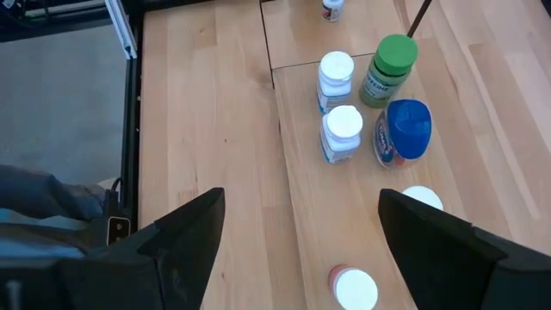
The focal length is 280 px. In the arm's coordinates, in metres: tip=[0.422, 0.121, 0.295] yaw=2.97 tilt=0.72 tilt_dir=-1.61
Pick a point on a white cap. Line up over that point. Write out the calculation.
White cap: pixel (356, 293)
Spot straight below the gripper: (306, 240)
Offset right in the picture ≈ 0.046 m
Offset up in the picture ≈ -0.052 m
Picture right, in the arm's axes = (cos(yaw), sin(yaw)) = (cos(2.97), sin(2.97)) = (-0.985, 0.171)
Picture up, in the arm's axes = (-sin(yaw), cos(yaw)) = (-0.171, -0.985)
Move = offset right × picture right + offset up × picture up = 0.046 × (-0.985, 0.171) + (-0.052) × (-0.171, -0.985) = (-0.036, 0.059) m
New position = tip + move = (0.422, 0.121) + (-0.036, 0.059) = (0.386, 0.180) m
Length of the move = √((-0.036)² + 0.059²) = 0.069 m
Lined up before moving (within 0.02 m)? 0.069 ≥ 0.02, so no
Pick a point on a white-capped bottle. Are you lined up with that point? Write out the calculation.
White-capped bottle: pixel (341, 120)
Spot straight below the gripper: (306, 240)
Offset right in the picture ≈ 0.043 m
Offset up in the picture ≈ 0.122 m
Picture right, in the arm's axes = (cos(yaw), sin(yaw)) = (cos(2.97), sin(2.97)) = (-0.985, 0.171)
Picture up, in the arm's axes = (-sin(yaw), cos(yaw)) = (-0.171, -0.985)
Move = offset right × picture right + offset up × picture up = 0.043 × (-0.985, 0.171) + 0.122 × (-0.171, -0.985) = (-0.063, -0.113) m
New position = tip + move = (0.422, 0.121) + (-0.063, -0.113) = (0.359, 0.008) m
Length of the move = √((-0.063)² + (-0.113)²) = 0.129 m
Lined up (within 0.02 m)? 0.129 ≥ 0.02, so no
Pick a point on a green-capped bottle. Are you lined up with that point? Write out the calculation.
Green-capped bottle: pixel (393, 60)
Spot straight below the gripper: (306, 240)
Offset right in the picture ≈ 0.104 m
Offset up in the picture ≈ 0.187 m
Picture right, in the arm's axes = (cos(yaw), sin(yaw)) = (cos(2.97), sin(2.97)) = (-0.985, 0.171)
Picture up, in the arm's axes = (-sin(yaw), cos(yaw)) = (-0.171, -0.985)
Move = offset right × picture right + offset up × picture up = 0.104 × (-0.985, 0.171) + 0.187 × (-0.171, -0.985) = (-0.134, -0.166) m
New position = tip + move = (0.422, 0.121) + (-0.134, -0.166) = (0.288, -0.045) m
Length of the move = √((-0.134)² + (-0.166)²) = 0.213 m
Lined up (within 0.02 m)? 0.213 ≥ 0.02, so no
